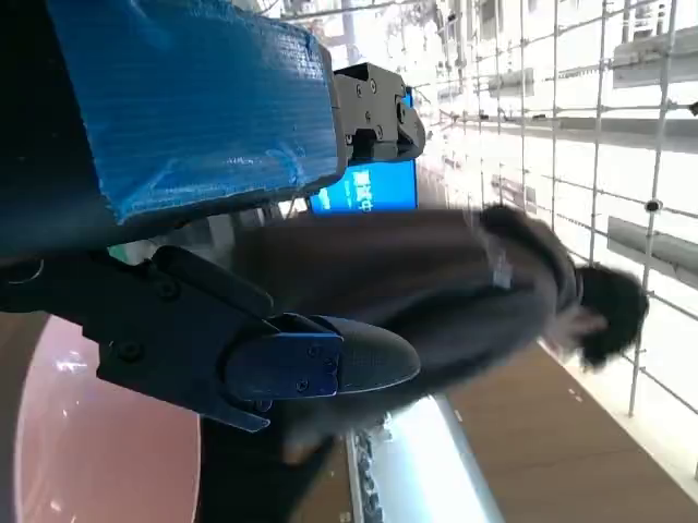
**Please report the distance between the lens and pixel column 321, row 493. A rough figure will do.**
~224 centimeters

